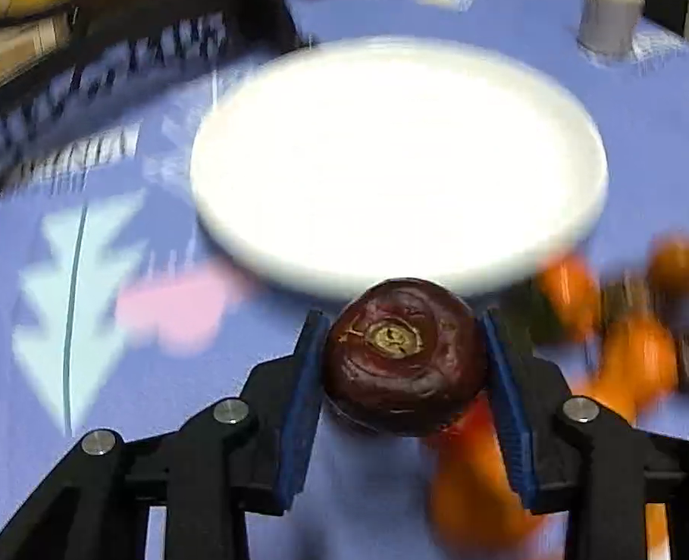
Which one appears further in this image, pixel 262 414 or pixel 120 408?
pixel 120 408

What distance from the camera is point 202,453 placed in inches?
2.88

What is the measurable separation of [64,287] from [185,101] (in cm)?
21.1

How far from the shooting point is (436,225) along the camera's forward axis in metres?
0.256

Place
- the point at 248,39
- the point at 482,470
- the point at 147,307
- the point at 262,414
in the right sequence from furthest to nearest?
1. the point at 248,39
2. the point at 147,307
3. the point at 482,470
4. the point at 262,414

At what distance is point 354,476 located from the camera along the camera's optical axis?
18.2cm

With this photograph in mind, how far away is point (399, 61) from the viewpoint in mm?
347

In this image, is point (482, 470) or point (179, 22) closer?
point (482, 470)

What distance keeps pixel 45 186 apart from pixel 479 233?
0.329 meters

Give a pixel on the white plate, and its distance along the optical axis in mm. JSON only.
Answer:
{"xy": [294, 120], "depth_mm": 324}

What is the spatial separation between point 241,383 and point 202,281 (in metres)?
0.068

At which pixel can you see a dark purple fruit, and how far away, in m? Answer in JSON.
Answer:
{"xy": [405, 356], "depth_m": 0.107}

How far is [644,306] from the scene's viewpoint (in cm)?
19.1

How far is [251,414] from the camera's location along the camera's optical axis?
8.3 centimetres

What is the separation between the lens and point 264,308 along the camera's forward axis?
237mm

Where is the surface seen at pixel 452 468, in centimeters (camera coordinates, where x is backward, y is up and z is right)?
(-15.3, -6.8, 3.6)

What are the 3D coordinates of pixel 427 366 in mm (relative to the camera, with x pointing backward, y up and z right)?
(-105, -20, 19)

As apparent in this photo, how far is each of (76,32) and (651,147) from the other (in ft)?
1.533

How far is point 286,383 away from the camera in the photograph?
95 mm
